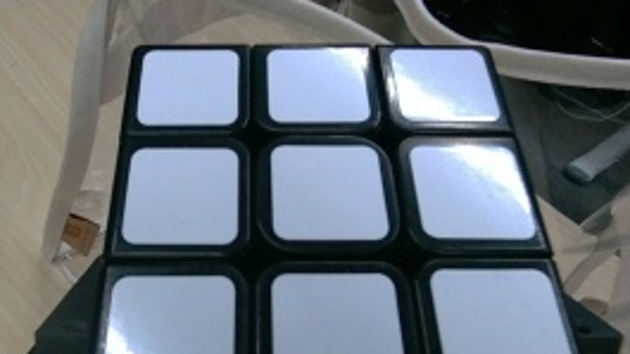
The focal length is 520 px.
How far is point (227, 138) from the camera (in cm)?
8.1
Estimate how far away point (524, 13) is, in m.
1.79
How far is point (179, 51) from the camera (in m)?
0.09
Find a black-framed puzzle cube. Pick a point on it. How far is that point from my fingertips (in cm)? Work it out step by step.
Where the fingertips would meet: pixel (296, 272), depth: about 11.2 cm
Black-framed puzzle cube: pixel (329, 321), depth: about 6.7 cm
Forward = object depth - fingertip depth = 6.7 - 11.2 = -4.5 cm
Right of the fingertips: about 0.1 cm
Down from the fingertips: about 0.4 cm
Total distance = sqrt(forward^2 + right^2 + down^2) = sqrt((-4.5)^2 + 0.1^2 + 0.4^2) = 4.5 cm
